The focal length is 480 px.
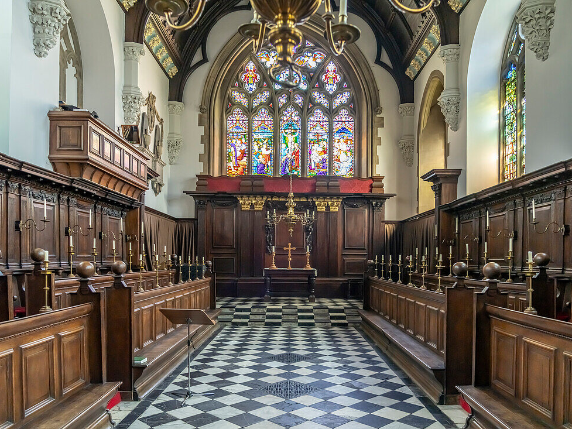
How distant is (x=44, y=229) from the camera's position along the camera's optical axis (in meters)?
7.04

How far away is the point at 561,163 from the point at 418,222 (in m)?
7.04

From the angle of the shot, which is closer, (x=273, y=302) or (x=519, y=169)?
(x=519, y=169)

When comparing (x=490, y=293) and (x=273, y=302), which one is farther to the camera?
(x=273, y=302)

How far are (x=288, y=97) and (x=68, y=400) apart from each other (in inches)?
546

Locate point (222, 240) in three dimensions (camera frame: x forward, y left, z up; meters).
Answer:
(14.16, 1.89, -0.76)

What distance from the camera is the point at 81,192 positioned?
806cm

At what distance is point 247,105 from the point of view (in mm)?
16218

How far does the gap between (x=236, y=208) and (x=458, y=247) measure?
6.59 meters

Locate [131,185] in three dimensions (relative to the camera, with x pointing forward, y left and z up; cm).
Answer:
(1018, 328, 62)

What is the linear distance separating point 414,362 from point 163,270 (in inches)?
277

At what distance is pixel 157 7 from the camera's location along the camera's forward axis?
3.30 metres

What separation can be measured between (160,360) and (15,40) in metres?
5.12

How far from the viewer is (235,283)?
13860 millimetres

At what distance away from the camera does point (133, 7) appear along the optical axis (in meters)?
11.1

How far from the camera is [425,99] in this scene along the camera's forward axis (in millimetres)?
13841

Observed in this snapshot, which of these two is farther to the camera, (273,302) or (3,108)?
(273,302)

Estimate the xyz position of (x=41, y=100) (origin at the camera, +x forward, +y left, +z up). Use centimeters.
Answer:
(766, 389, 182)

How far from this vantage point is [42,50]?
24.9 ft

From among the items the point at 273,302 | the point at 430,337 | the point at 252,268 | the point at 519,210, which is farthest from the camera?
the point at 252,268

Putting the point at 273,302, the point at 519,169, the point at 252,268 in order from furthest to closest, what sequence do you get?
the point at 252,268 → the point at 273,302 → the point at 519,169

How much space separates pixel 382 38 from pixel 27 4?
10.9 m

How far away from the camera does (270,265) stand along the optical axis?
1421cm
